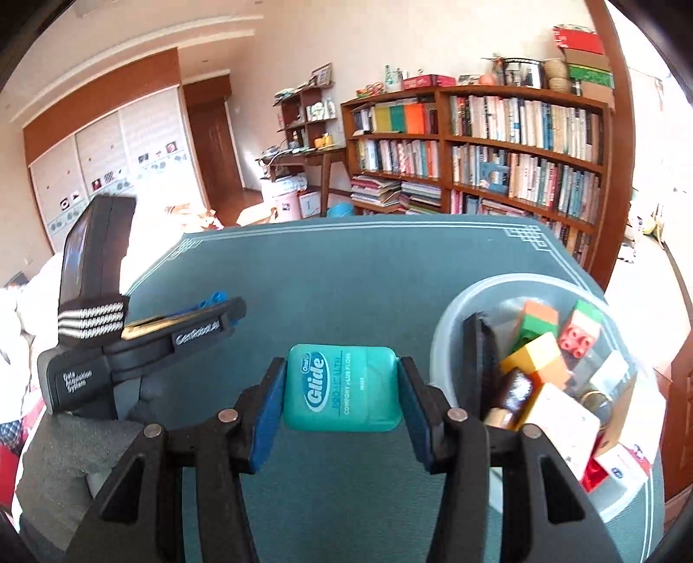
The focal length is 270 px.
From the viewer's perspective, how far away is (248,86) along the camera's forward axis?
9.411 ft

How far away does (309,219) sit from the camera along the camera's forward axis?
487 millimetres

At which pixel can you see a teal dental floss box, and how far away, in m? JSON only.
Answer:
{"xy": [342, 388], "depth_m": 0.108}

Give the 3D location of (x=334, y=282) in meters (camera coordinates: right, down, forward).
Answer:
(-0.008, -0.016, 0.309)

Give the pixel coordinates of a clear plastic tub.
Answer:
(455,329)

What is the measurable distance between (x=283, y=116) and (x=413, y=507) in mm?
2856

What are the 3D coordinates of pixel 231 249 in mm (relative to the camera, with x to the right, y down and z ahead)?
(-194, -81, 435)

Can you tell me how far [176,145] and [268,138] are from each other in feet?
4.053

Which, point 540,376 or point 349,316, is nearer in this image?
point 540,376

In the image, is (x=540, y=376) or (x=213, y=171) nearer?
(x=540, y=376)

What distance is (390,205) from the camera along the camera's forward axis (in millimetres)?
1605

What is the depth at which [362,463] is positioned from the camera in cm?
14.9

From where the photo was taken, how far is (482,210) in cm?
112.8

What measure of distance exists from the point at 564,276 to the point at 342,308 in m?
0.286

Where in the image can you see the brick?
[580,333]

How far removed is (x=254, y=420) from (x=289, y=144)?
2.645 m

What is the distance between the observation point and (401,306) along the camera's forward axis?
10.25 inches

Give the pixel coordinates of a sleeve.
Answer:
(65,455)

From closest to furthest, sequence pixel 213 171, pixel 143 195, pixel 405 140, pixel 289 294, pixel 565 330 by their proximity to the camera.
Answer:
pixel 565 330 < pixel 289 294 < pixel 405 140 < pixel 143 195 < pixel 213 171

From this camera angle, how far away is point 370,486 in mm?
134

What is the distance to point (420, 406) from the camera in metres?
0.081
